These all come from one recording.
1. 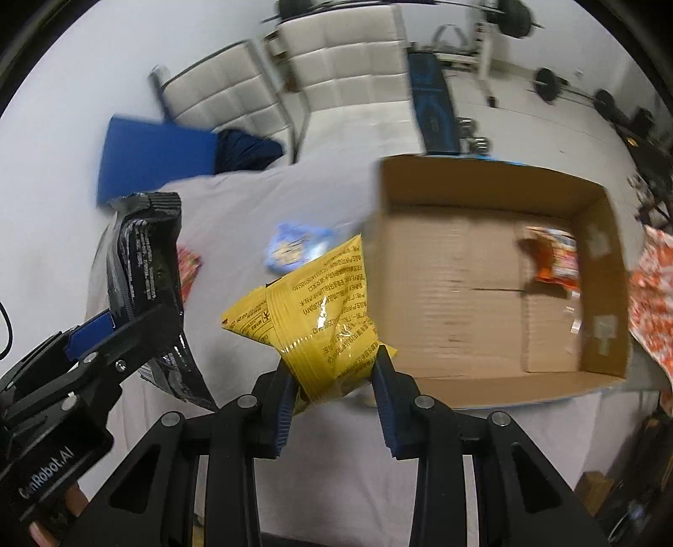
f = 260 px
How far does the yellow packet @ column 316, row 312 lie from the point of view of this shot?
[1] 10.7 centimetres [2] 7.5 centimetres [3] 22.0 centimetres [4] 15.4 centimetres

1

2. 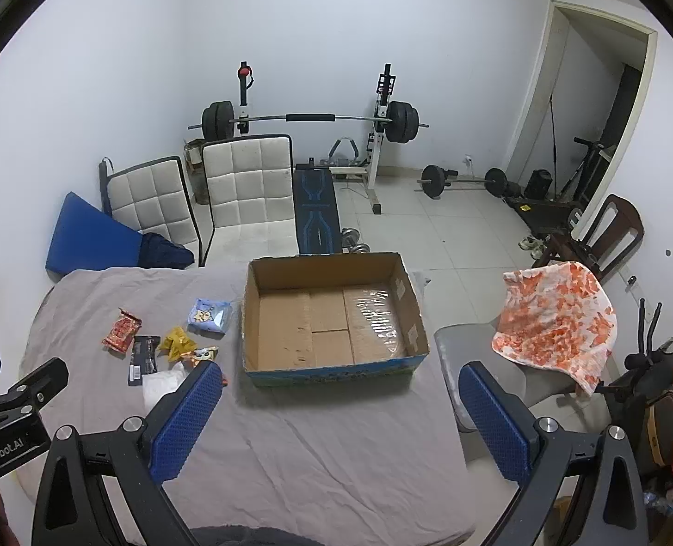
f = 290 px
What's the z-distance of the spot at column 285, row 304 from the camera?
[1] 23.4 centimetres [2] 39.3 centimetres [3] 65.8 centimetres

3

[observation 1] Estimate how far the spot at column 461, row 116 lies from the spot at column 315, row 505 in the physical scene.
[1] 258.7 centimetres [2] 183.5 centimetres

2

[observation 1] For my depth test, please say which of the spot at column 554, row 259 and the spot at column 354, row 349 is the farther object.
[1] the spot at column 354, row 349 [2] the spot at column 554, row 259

2

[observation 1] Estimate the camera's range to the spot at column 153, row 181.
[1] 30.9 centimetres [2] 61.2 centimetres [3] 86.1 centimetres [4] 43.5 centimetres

2

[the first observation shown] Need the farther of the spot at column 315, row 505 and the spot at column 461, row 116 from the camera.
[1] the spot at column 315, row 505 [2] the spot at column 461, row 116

2

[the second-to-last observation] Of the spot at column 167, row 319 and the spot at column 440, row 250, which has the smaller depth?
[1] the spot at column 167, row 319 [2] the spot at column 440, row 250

1

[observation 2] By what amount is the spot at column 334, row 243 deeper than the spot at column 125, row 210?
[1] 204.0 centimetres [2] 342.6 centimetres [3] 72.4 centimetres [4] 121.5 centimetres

3

